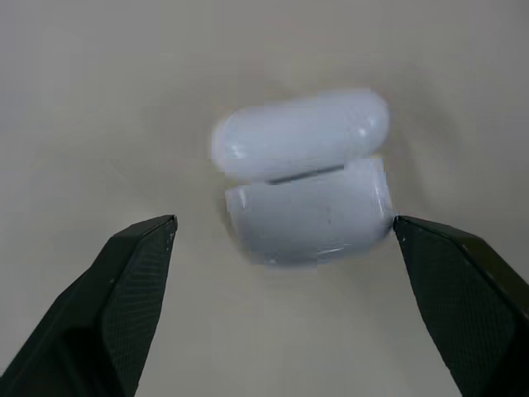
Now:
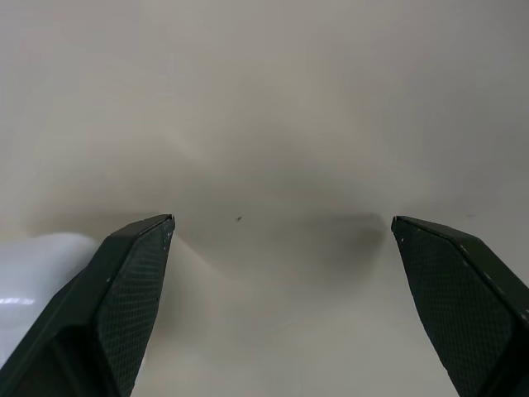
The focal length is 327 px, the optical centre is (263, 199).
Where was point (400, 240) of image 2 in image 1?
on the gripper
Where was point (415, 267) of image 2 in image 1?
on the gripper
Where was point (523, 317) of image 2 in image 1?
on the gripper
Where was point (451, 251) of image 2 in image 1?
on the gripper
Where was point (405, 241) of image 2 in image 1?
on the gripper
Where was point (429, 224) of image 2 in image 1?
on the gripper
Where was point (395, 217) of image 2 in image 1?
on the gripper
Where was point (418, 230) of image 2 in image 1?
on the gripper
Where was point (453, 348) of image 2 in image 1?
on the gripper
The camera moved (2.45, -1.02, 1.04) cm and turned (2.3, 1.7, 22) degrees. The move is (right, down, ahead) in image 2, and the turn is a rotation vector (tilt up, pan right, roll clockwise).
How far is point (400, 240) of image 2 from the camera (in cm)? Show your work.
Match in image 1: it moves with the camera, so can't triangulate
Depth: about 9.6 cm
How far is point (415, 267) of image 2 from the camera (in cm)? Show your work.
Match in image 1: it moves with the camera, so can't triangulate
Depth: about 8.8 cm
